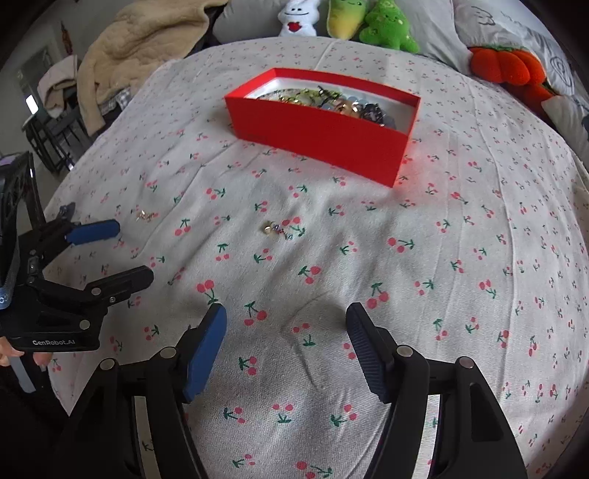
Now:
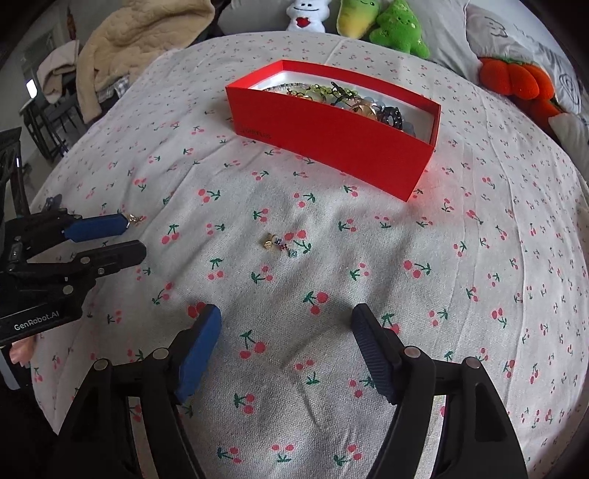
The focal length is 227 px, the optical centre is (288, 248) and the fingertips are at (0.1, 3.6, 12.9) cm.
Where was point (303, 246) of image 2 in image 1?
[298, 230]
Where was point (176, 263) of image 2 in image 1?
[188, 251]
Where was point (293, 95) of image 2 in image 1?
[284, 101]
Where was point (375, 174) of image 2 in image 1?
[361, 166]
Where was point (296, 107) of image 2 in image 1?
[288, 112]
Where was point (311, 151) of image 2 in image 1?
[304, 149]
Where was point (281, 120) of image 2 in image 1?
[275, 123]
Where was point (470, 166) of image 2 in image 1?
[455, 152]
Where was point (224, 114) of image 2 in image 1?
[225, 121]
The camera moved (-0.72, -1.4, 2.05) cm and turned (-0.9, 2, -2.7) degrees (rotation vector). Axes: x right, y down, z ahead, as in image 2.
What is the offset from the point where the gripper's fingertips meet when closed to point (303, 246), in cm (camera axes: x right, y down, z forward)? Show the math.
In image 1: (298, 230)
Lens distortion: small
With the camera's turn undone = (298, 230) rotated by (0.9, -2, 2.7) degrees = (291, 227)
Parallax in y = 227 - 246 = -19 px
Pixels from centre = 227 - 248 = -21 px
Depth = (focal length * move down - pixels from centre * move ahead) / parallax = (227 * (-1.4) - (-21) * 2.05) / (-19) = (-317.8 - (-43.05)) / (-19) = -274.75 / (-19) = 14.5 cm
Right of the camera = (x - centre x) * depth / focal length = (303 - 288) * 14.5 / 227 = 1.0 cm
Down from the camera = (y - centre y) * depth / focal length = (246 - 248) * 14.5 / 227 = -0.1 cm
Offset = (right, down, depth) - fingertips = (1.0, -0.1, 14.5) - (0.1, 3.6, 12.9) = (0.9, -3.7, 1.6) cm
Between the fingers? no
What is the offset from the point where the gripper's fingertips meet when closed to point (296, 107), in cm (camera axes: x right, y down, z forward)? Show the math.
In image 1: (288, 112)
Lens distortion: too large to triangulate
Depth by eye: about 14.8 cm
Right of the camera: about 0.6 cm
Down from the camera: about -10.7 cm
Offset = (right, down, depth) - fingertips = (0.6, -10.7, 14.8) - (0.1, 3.6, 12.9) = (0.5, -14.3, 1.9) cm
Between the fingers? no
